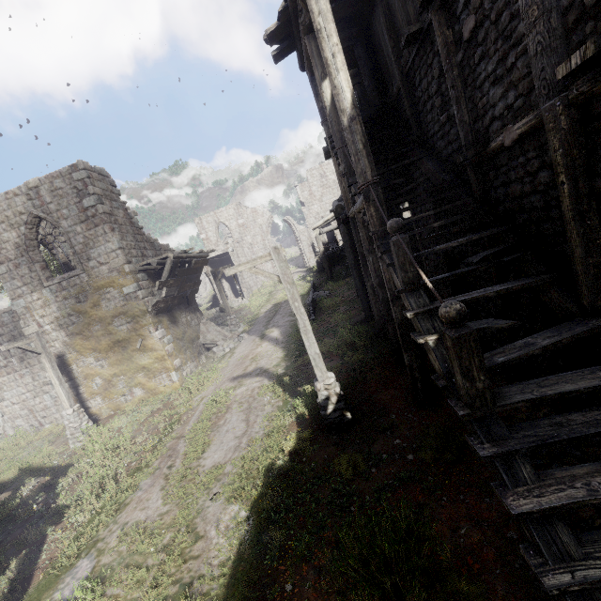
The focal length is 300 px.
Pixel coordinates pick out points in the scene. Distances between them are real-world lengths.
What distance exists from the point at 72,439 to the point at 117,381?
281 centimetres

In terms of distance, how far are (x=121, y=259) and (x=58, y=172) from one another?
4598mm

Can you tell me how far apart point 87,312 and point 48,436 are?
24.5 ft

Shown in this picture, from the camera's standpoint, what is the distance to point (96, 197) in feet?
44.1

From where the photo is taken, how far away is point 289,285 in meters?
7.28

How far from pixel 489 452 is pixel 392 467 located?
3003 mm

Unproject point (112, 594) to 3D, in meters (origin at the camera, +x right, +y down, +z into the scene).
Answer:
(-3.29, 5.15, 5.25)

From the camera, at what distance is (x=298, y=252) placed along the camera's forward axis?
5950 cm

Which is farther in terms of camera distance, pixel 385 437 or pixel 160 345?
pixel 160 345

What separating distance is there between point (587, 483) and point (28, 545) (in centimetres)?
1221

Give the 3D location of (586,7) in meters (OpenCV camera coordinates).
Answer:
(2.90, -2.98, 3.05)

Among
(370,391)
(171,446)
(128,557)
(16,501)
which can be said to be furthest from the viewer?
(16,501)

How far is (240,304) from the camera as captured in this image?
30.8m

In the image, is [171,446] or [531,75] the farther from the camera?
[171,446]

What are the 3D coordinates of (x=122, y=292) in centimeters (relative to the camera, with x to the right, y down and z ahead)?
(-835, -37, 1410)

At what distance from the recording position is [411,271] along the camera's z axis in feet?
17.1

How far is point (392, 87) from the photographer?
9.19 metres

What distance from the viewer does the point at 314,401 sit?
28.3 feet

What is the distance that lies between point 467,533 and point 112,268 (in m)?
15.5

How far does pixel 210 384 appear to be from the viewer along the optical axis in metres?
13.1

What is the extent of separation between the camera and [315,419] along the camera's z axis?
8375 mm

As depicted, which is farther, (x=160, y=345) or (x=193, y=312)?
(x=193, y=312)

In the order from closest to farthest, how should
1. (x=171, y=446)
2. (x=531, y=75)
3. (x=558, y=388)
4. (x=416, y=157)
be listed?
1. (x=558, y=388)
2. (x=531, y=75)
3. (x=416, y=157)
4. (x=171, y=446)
